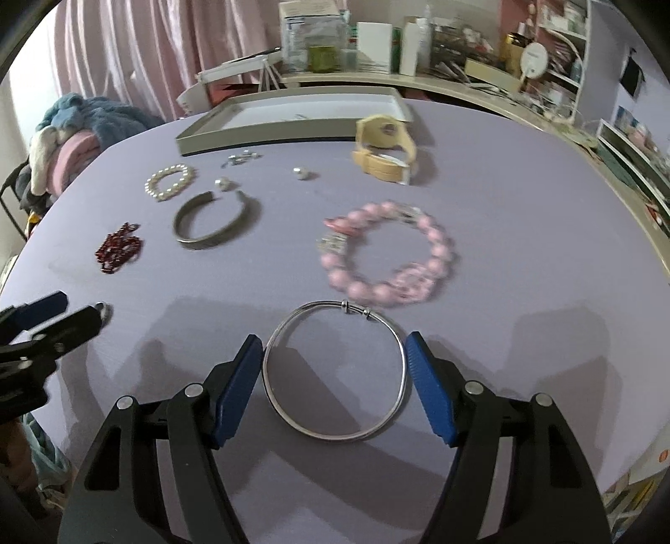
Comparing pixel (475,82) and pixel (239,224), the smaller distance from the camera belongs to pixel (239,224).
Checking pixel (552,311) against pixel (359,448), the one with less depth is pixel (359,448).
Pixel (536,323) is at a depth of 12 cm.
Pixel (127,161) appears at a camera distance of 32 cm.
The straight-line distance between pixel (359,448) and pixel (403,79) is 85 cm.
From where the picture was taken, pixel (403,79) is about 60 cm away.
